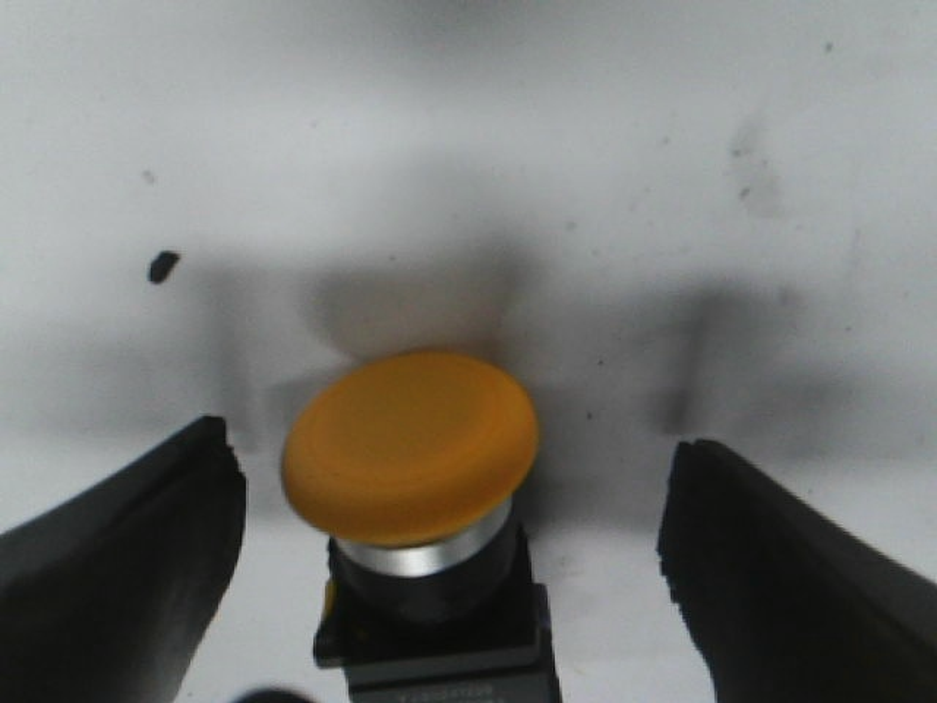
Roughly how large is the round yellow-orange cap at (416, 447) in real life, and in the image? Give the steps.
Actual size ≈ 3.7 cm
Opposite edges: (284, 481), (534, 418)
Size in pixels = √((534 - 284)² + (481 - 418)²) = 258 px
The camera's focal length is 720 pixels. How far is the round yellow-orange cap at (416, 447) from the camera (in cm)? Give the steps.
Depth = focal length · actual size / size in pixels = 720 · 3.7 / 258 = 10.3 cm
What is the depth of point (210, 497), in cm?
10.1
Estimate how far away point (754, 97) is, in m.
0.106
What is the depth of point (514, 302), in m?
0.119
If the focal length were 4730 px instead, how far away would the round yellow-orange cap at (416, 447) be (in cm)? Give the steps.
Depth = focal length · actual size / size in pixels = 4730 · 3.7 / 258 = 67.8 cm
